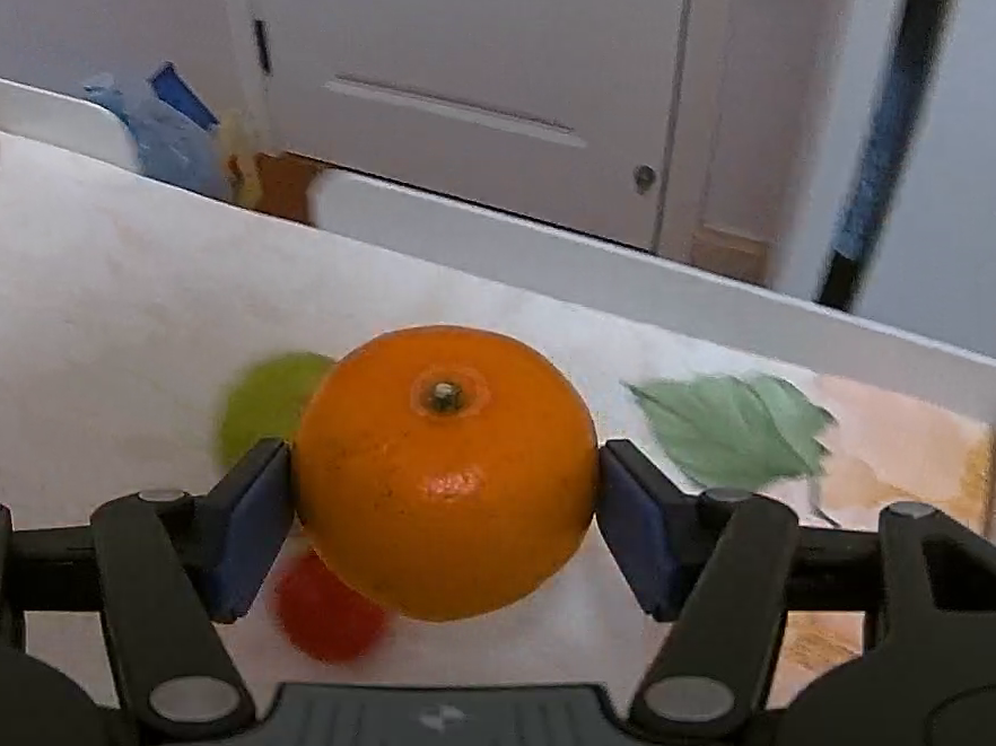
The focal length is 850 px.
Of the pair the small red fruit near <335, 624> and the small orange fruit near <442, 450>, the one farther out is the small red fruit.
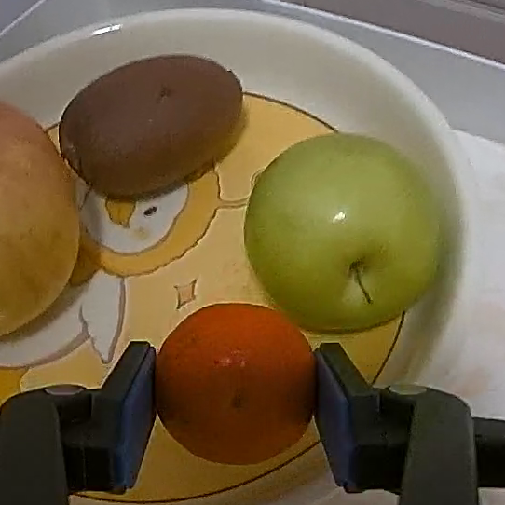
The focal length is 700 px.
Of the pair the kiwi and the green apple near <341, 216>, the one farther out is the kiwi.
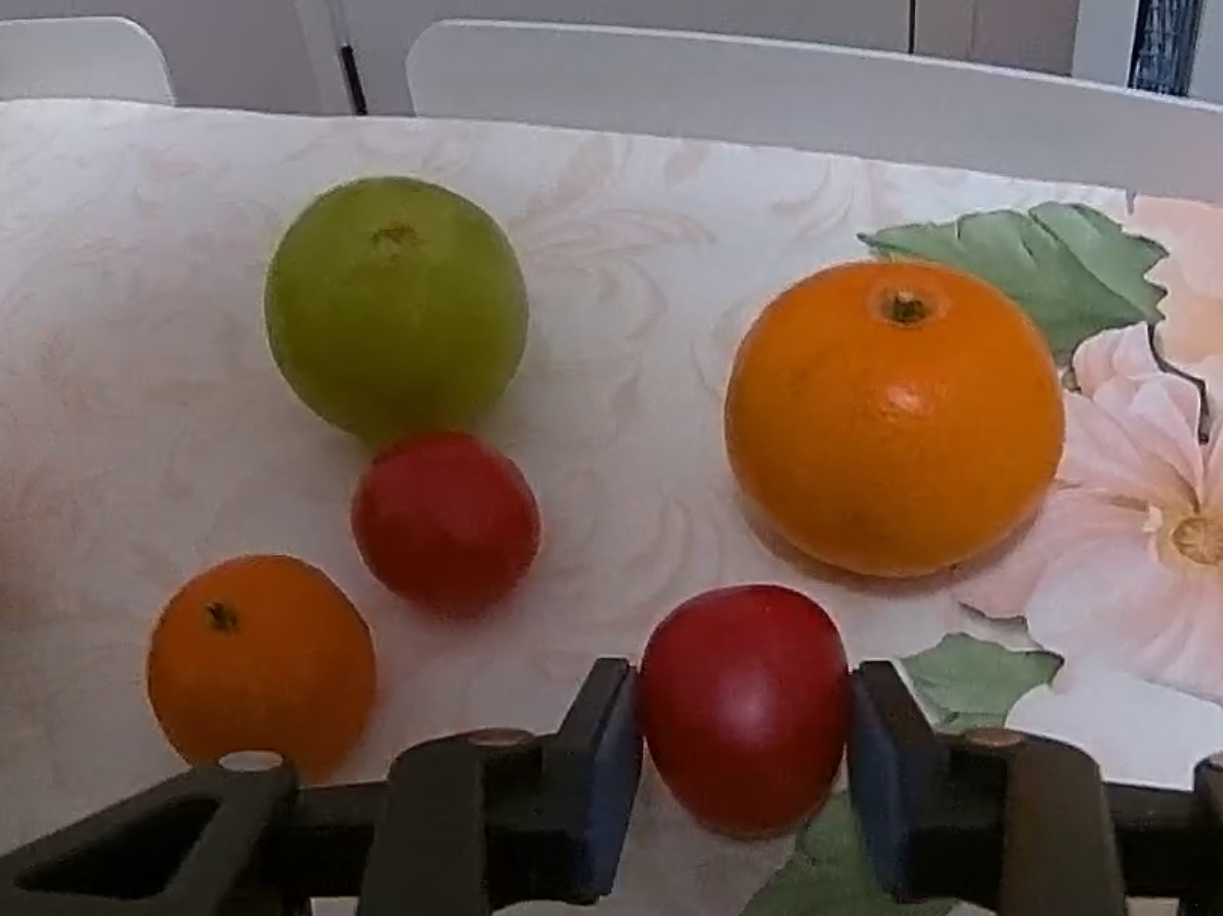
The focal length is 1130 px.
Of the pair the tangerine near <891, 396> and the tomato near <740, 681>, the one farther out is the tangerine.
